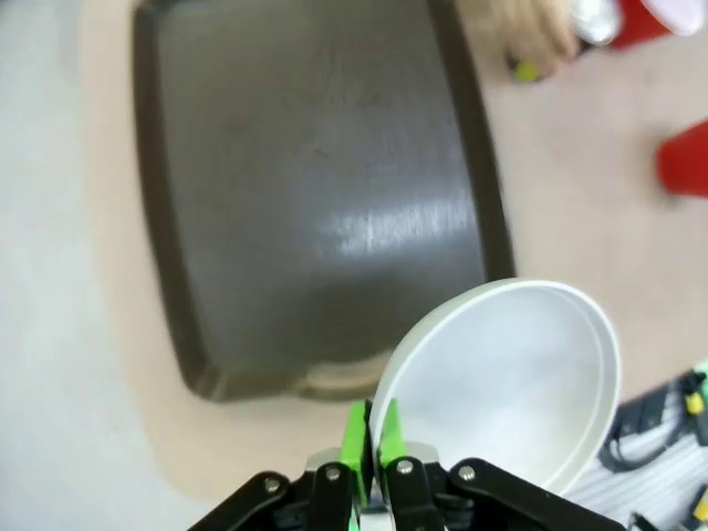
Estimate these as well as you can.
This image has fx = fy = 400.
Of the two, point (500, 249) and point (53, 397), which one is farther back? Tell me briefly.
Point (53, 397) is further away.
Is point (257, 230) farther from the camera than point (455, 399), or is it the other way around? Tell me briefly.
It would be point (257, 230).
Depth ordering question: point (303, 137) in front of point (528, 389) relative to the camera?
no
